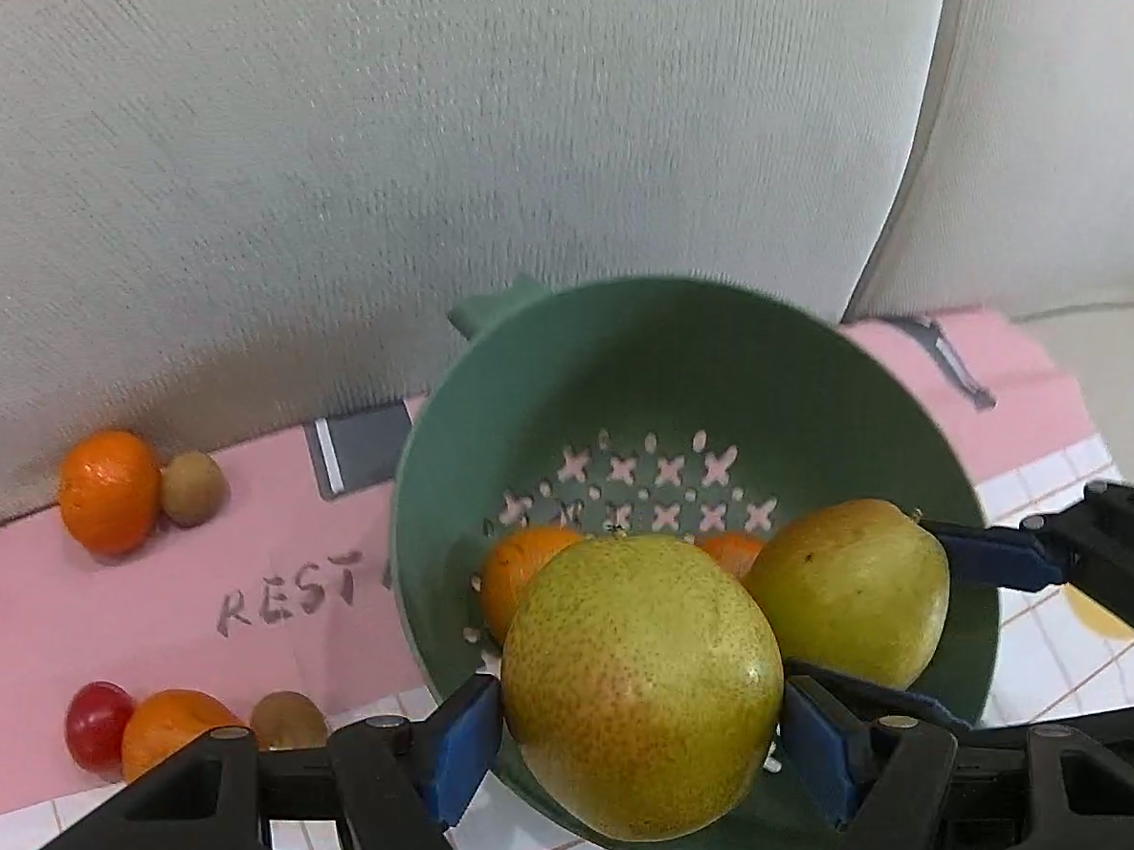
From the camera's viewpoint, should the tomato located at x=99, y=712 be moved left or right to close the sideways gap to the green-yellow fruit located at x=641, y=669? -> Right.
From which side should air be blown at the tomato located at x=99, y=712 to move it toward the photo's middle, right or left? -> Left.
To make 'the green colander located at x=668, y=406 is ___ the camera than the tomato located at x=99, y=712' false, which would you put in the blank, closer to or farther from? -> Closer to.
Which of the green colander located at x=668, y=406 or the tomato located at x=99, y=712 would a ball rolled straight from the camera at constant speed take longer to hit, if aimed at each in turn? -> The green colander.
